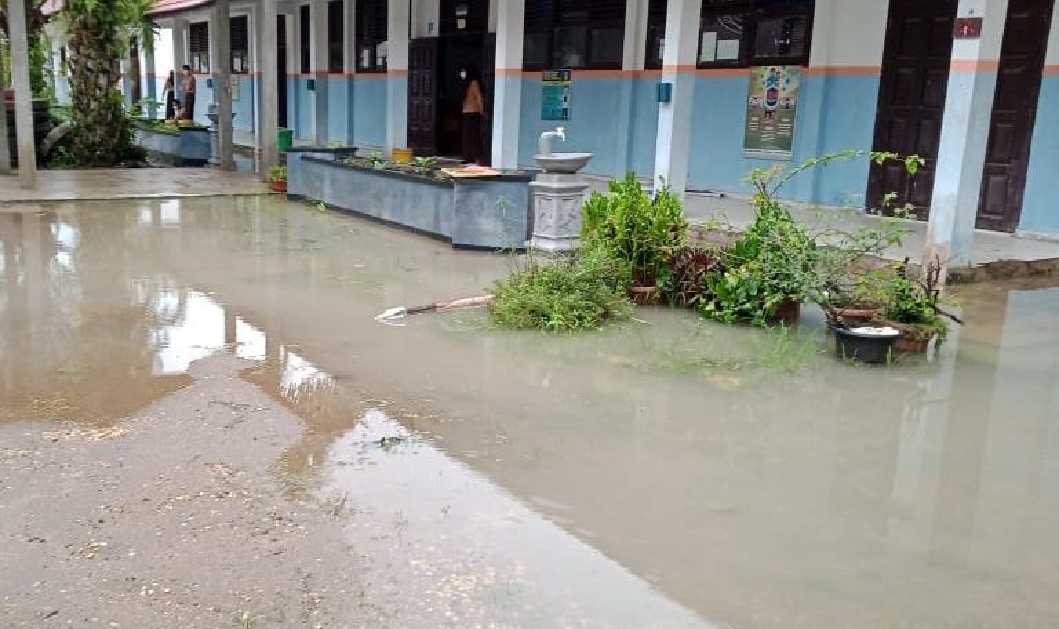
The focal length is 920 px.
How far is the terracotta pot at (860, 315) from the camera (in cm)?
611.7
